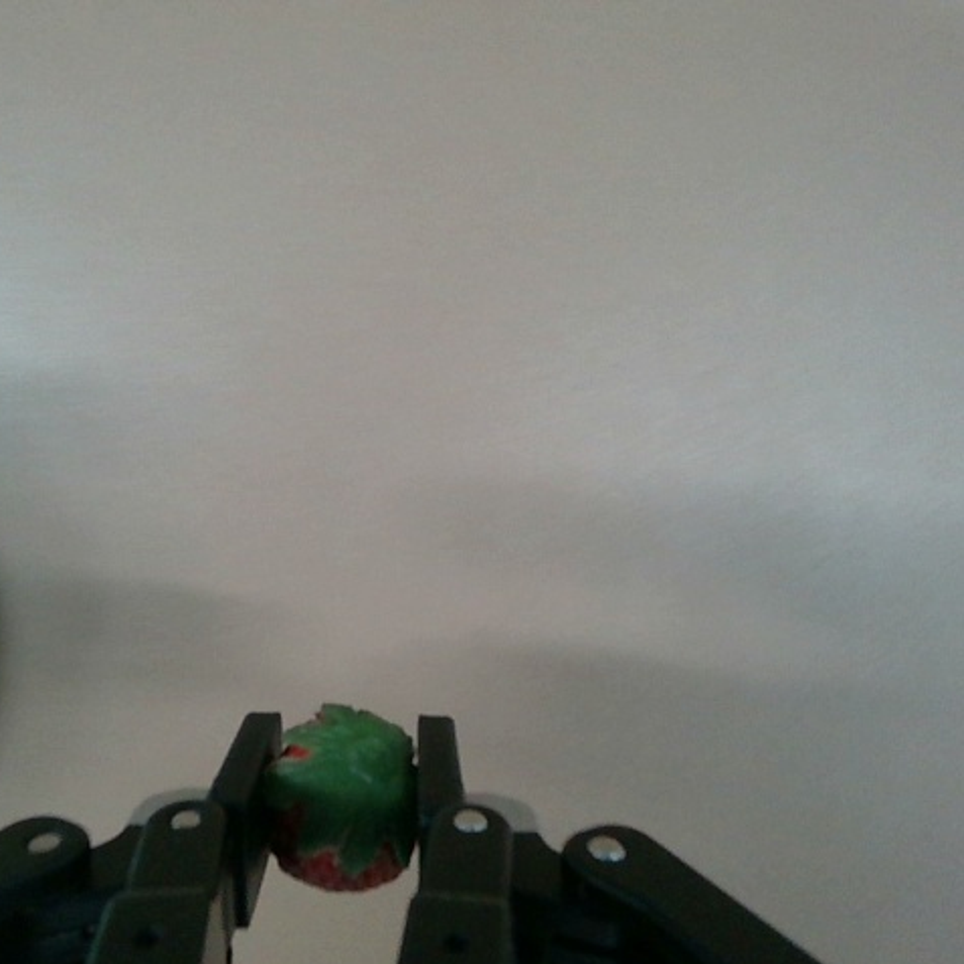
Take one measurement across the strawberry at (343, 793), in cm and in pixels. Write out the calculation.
Real size ~ 3.1 cm
Opposite edges: (312, 887), (371, 712)
Apparent size = sqrt((371 - 312)**2 + (887 - 712)**2) = 185 px
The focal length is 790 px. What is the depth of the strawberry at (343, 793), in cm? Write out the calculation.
Depth = focal length * real size / apparent size = 790 * 3.1 / 185 = 13.2 cm
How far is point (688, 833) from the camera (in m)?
0.280
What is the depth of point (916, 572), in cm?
27.4
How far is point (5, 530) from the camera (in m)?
0.263
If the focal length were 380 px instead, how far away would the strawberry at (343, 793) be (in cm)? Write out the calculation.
Depth = focal length * real size / apparent size = 380 * 3.1 / 185 = 6.4 cm
